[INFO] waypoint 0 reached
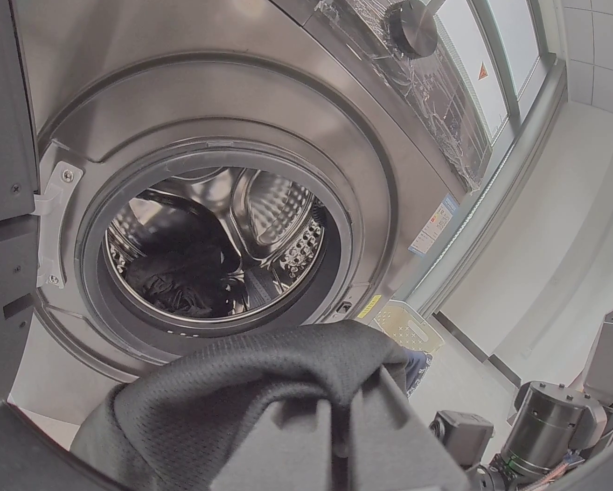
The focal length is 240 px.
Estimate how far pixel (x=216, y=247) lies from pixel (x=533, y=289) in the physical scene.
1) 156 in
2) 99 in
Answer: 2
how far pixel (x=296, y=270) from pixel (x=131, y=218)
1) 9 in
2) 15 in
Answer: 2
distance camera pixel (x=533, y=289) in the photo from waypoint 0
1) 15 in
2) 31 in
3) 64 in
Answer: 3
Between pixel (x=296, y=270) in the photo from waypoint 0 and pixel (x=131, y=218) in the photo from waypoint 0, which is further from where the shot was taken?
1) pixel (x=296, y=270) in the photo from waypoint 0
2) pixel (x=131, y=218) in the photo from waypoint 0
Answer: 1
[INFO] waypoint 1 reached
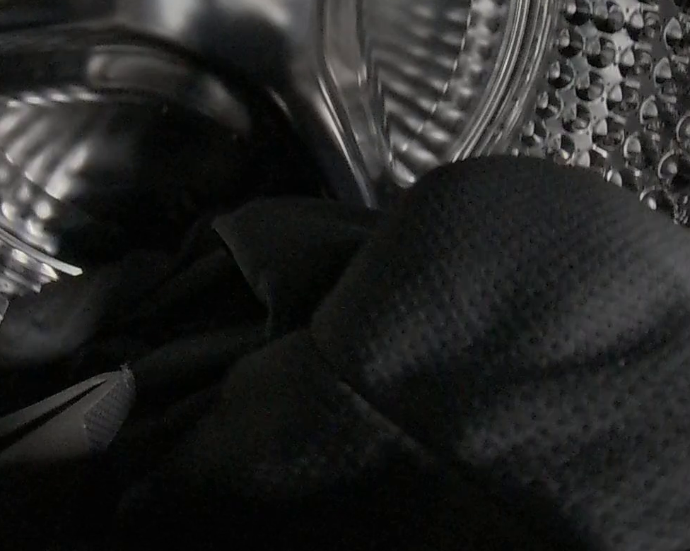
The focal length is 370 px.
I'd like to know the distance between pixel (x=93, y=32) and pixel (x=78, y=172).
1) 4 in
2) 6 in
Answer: 1
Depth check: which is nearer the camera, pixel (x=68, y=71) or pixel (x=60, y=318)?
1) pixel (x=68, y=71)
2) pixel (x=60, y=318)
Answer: 1
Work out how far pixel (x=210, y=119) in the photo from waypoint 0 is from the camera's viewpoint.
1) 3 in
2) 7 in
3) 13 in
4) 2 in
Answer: 2
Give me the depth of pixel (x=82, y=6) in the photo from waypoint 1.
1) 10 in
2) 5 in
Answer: 2
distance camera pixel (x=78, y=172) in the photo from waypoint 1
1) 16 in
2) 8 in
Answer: 2
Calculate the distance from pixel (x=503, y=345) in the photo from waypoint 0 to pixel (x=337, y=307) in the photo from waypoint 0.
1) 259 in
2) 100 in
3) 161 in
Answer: 2
